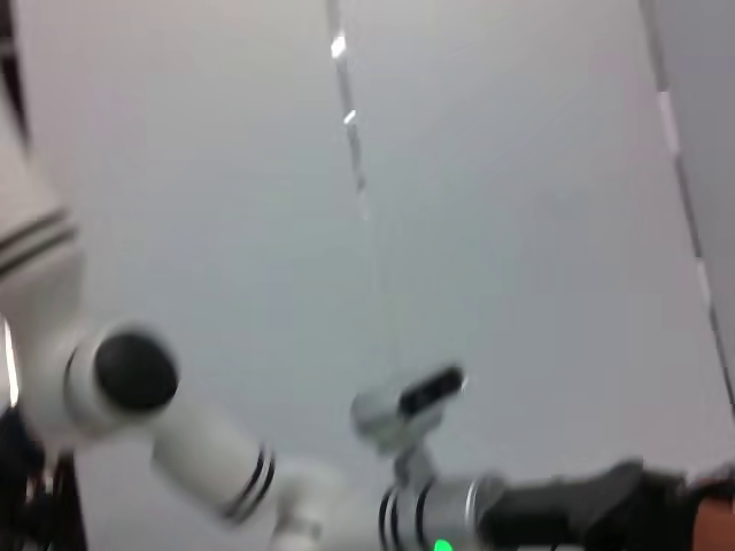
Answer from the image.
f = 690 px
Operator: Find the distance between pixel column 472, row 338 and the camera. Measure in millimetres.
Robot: Estimated at 863mm.
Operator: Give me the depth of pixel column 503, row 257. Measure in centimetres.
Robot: 87.7cm.
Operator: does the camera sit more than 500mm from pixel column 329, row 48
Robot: yes
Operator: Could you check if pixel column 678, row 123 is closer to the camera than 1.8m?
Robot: yes
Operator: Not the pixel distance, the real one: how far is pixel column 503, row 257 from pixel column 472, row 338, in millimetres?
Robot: I get 109mm.
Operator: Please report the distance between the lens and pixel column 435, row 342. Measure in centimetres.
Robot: Maybe 85.9cm.
